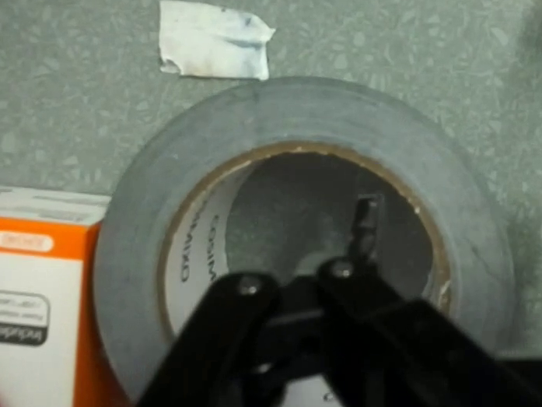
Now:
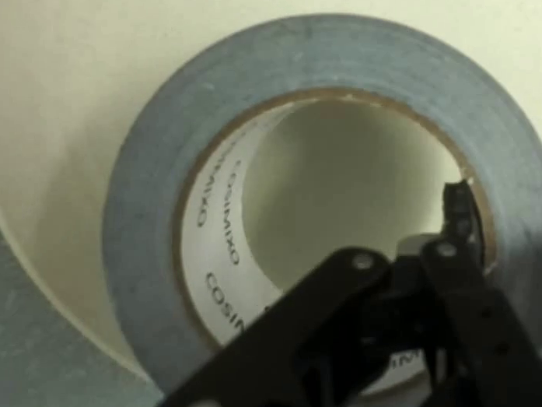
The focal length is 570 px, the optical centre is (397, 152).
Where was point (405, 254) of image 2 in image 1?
on the gripper
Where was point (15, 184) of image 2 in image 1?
out of view
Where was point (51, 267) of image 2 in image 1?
out of view
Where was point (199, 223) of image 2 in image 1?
moved
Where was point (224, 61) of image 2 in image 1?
moved
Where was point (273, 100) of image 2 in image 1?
moved
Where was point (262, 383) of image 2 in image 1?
on the gripper
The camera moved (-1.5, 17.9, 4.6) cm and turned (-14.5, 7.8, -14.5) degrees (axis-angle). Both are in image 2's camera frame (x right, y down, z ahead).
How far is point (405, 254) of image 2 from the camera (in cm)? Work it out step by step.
Match in image 1: it moves with the camera, so can't triangulate
Depth by eye ≈ 13.5 cm
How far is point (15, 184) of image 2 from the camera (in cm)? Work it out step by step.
Match in image 1: out of view, so can't triangulate
Depth by eye ≈ 19.8 cm
